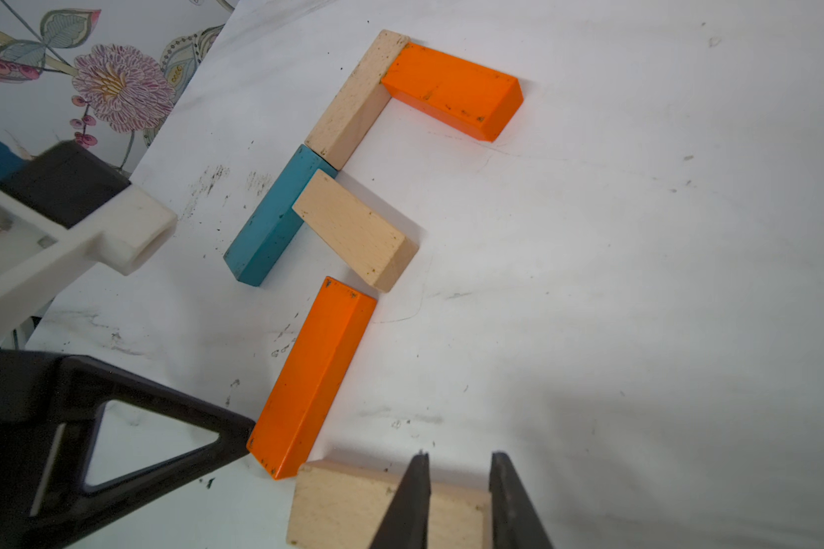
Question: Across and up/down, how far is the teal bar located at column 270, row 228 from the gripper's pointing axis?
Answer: 11.7 cm to the left; 2.5 cm up

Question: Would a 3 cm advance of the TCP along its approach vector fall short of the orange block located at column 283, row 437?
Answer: yes

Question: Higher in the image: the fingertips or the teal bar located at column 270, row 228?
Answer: the teal bar located at column 270, row 228

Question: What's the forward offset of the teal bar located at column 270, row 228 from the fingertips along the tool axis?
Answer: 13.6 cm

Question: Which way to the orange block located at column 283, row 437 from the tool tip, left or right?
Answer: left

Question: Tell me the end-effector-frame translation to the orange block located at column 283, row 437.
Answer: 8.1 cm to the left; 4.1 cm down; 4.6 cm forward

